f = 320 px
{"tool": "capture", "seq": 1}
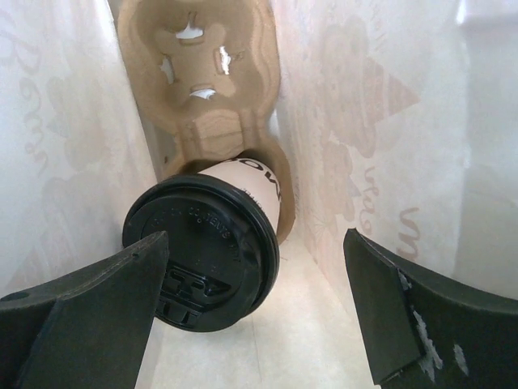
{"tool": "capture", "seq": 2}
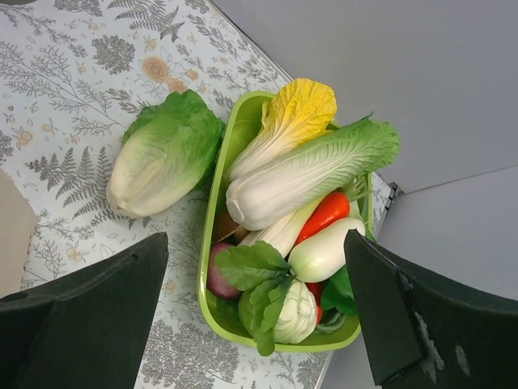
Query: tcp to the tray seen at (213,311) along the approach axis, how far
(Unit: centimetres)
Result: That'd be 6.1 cm.
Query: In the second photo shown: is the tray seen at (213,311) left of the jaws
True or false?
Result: true
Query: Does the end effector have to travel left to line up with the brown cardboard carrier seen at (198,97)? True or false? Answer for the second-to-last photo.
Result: true
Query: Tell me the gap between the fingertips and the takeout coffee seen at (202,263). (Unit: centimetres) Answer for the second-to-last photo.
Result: Distance is 3.2 cm.
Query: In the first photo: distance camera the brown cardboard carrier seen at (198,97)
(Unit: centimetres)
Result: 27.3 cm.
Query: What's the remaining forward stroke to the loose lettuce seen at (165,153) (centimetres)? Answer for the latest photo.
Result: The loose lettuce seen at (165,153): 19.1 cm.
